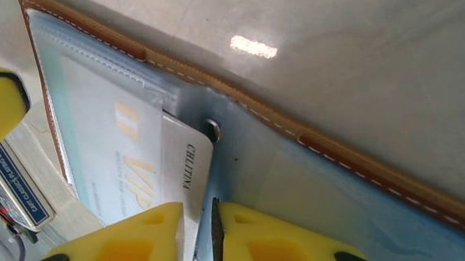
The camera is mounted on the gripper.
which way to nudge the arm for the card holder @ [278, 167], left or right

Right

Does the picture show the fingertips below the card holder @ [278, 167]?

Yes

